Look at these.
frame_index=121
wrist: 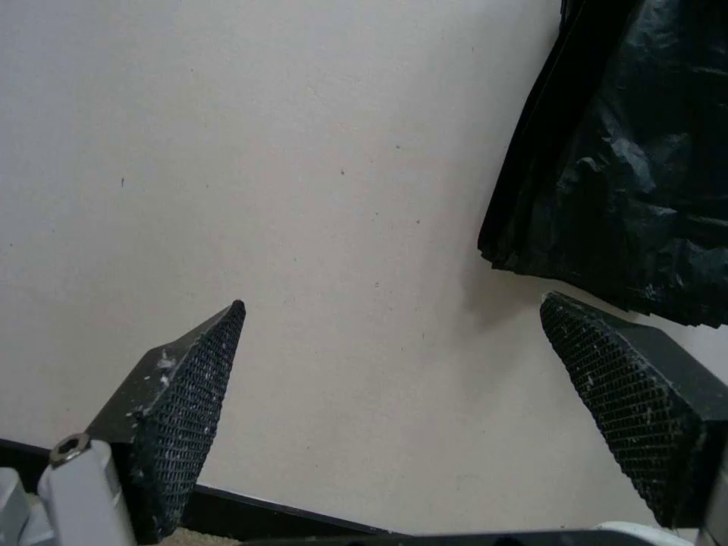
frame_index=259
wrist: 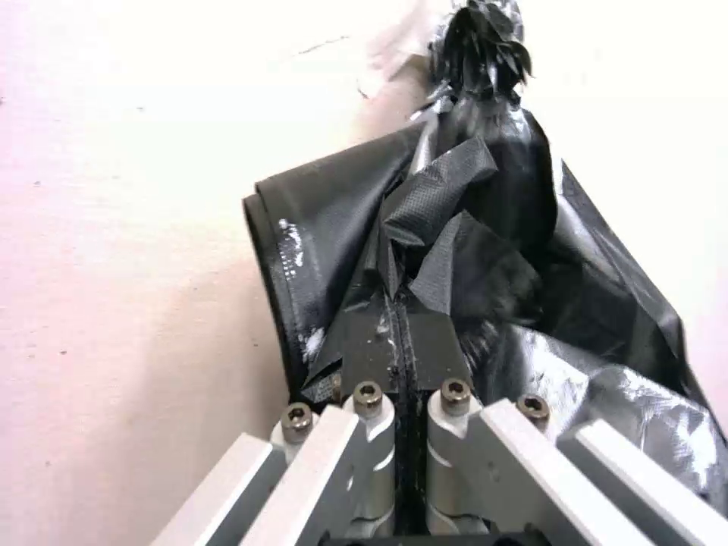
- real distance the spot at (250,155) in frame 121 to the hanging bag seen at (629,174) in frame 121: 36.0 cm.
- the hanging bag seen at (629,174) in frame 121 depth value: 32.8 cm.
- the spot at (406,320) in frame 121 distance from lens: 42.8 cm.
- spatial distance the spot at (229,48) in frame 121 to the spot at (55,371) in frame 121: 36.1 cm.
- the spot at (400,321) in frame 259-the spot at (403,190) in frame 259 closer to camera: The spot at (400,321) in frame 259.
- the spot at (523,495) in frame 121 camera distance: 48.6 cm.
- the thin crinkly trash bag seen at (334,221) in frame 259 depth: 15.4 cm.
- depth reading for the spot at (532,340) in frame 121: 43.7 cm.
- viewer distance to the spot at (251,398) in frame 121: 45.5 cm.
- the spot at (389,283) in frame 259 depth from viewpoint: 14.5 cm.
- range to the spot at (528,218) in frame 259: 17.9 cm.
